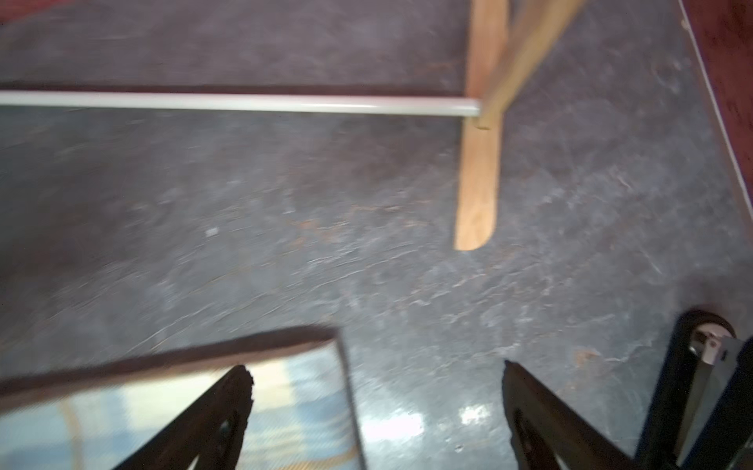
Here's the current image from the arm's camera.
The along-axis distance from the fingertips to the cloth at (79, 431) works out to 7.4 centimetres.
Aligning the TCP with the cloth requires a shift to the left.
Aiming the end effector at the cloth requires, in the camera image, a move down.
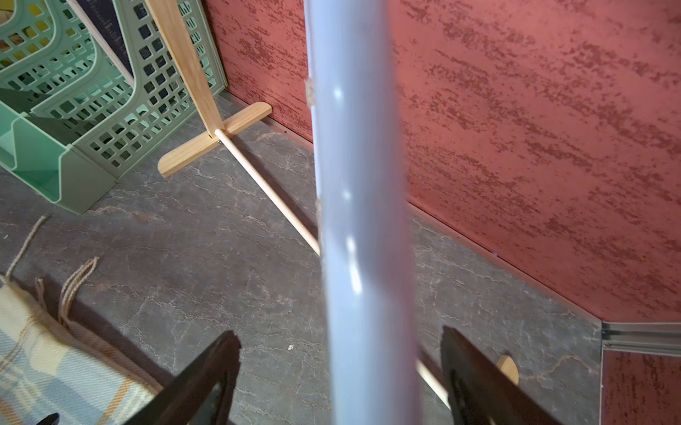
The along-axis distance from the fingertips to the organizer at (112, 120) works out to 28.8 centimetres.
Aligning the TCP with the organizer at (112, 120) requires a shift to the left.
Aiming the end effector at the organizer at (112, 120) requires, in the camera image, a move up.
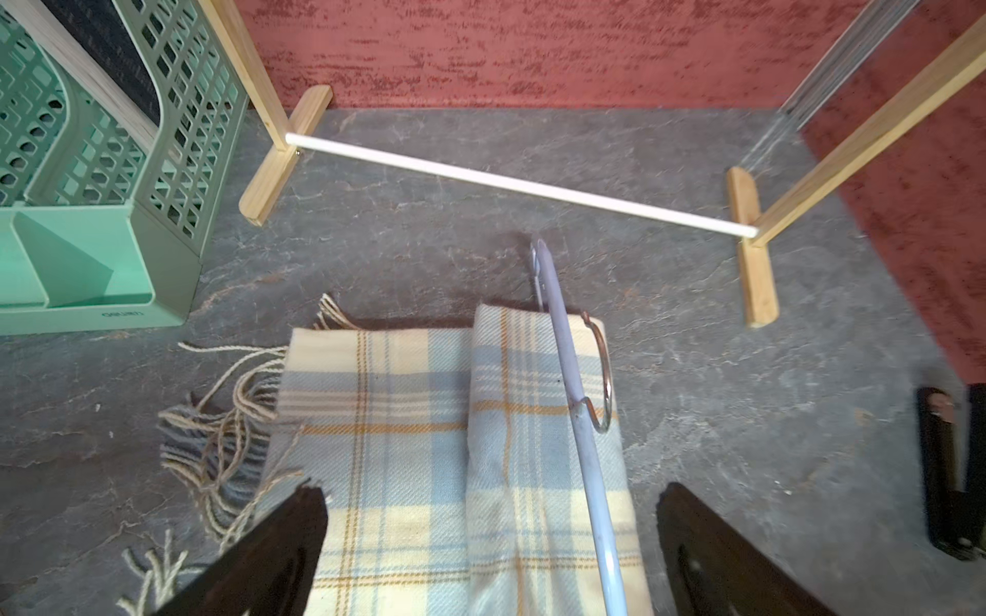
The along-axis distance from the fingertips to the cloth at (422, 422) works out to 16.7 centimetres.
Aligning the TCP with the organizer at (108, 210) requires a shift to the left.
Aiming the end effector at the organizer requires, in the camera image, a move up.
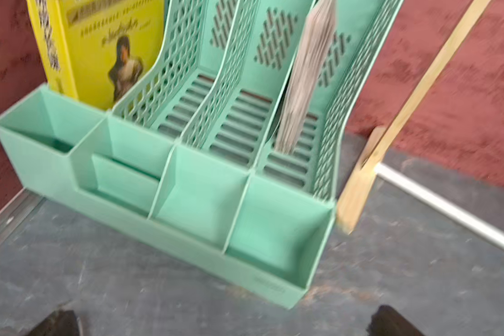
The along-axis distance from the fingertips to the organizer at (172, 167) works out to 21.0 centimetres.
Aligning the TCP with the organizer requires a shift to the left.
